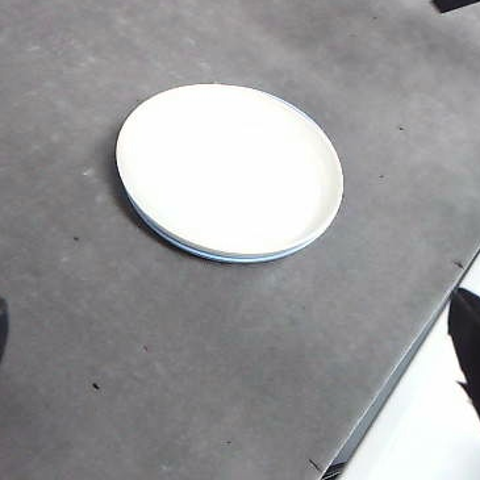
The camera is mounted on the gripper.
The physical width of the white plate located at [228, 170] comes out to 7.8 inches.
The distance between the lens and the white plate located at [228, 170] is 21.5 inches.
